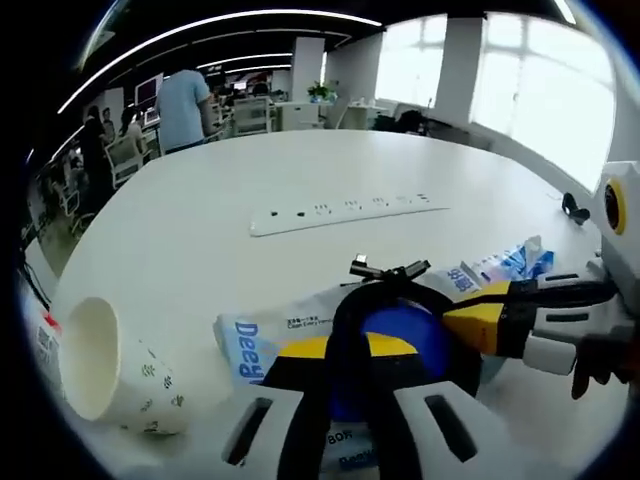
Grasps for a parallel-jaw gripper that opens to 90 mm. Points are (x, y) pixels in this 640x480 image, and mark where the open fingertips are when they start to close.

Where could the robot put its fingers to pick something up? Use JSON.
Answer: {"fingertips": [[336, 274], [374, 281]]}

